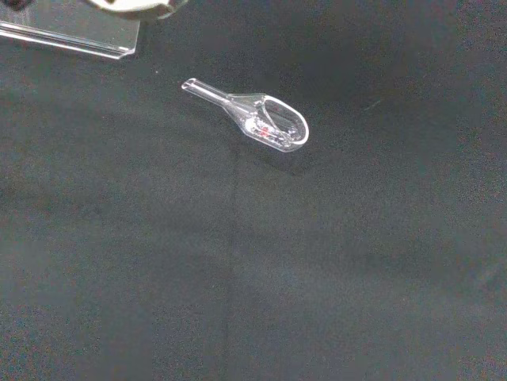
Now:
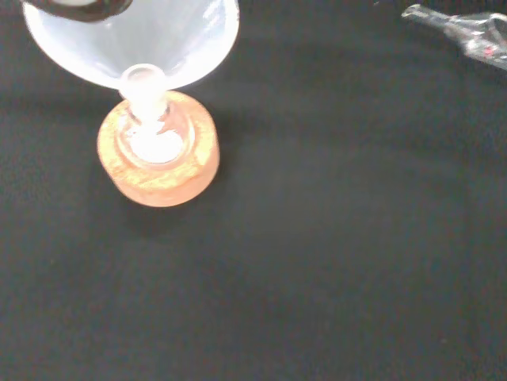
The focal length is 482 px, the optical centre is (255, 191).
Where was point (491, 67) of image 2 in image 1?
[267, 147]
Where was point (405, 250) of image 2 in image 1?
[159, 351]
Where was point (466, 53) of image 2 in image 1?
[244, 132]
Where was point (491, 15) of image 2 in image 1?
[264, 96]
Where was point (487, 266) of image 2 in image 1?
[249, 363]
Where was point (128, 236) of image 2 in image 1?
out of view
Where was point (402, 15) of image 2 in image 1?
[182, 88]
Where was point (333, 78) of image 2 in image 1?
[97, 147]
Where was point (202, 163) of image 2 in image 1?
out of view
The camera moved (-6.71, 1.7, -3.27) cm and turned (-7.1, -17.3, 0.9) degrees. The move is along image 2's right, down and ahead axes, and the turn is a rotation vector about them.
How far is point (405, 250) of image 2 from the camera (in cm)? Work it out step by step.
Match in image 1: (159, 351)
Lens distortion: small
Without the rotation = (159, 351) rotated by (7.1, 17.3, -0.9) degrees = (309, 285)
Parallax in x = 309 - 405 = -96 px
Pixels from centre = 309 - 255 = 54 px
Depth = (focal length × move right - pixels from centre × move ahead) / parallax = (482 × (-6.71) - 54 × (-3.27)) / (-96) = (-3234.22 - (-176.58)) / (-96) = -3057.64 / (-96) = 31.9 cm
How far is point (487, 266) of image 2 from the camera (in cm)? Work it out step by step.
Match in image 1: (249, 363)
Lens distortion: small
Without the rotation = (249, 363) rotated by (7.1, 17.3, -0.9) degrees = (399, 303)
Parallax in x = 399 - 487 = -88 px
Pixels from centre = 399 - 255 = 144 px
Depth = (focal length × move right - pixels from centre × move ahead) / parallax = (482 × (-6.71) - 144 × (-3.27)) / (-88) = (-3234.22 - (-470.88)) / (-88) = -2763.34 / (-88) = 31.4 cm
